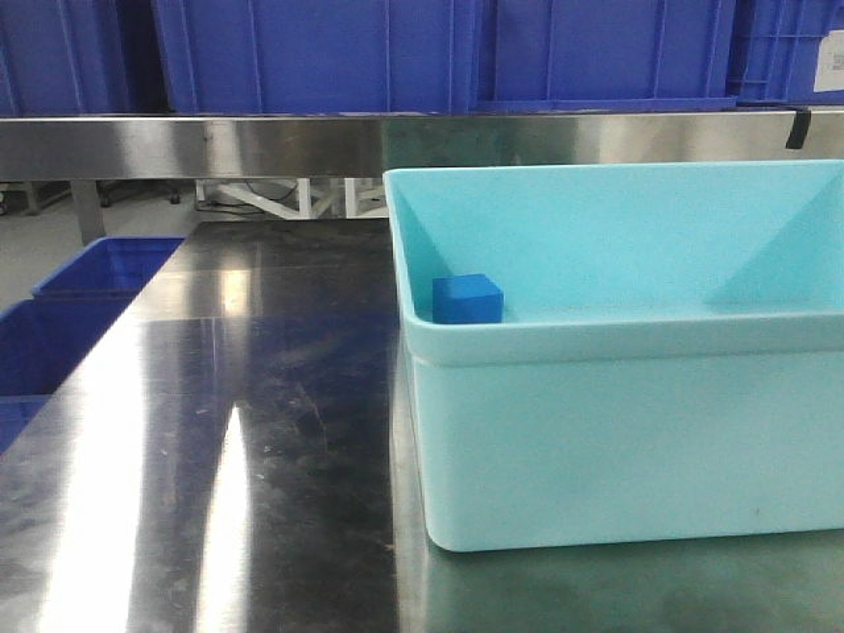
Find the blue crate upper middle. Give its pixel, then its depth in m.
(214, 57), 0.680 m
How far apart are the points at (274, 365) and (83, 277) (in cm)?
107.2
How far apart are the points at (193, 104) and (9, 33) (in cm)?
17.9
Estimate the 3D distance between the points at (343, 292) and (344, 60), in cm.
24.7
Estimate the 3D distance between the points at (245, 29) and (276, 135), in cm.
13.1
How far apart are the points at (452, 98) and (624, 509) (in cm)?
56.0
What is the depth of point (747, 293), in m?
0.465
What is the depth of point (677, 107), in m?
0.821
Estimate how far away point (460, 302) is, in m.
0.389
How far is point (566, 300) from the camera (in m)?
0.454
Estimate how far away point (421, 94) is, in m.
0.709
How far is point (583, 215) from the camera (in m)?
0.435
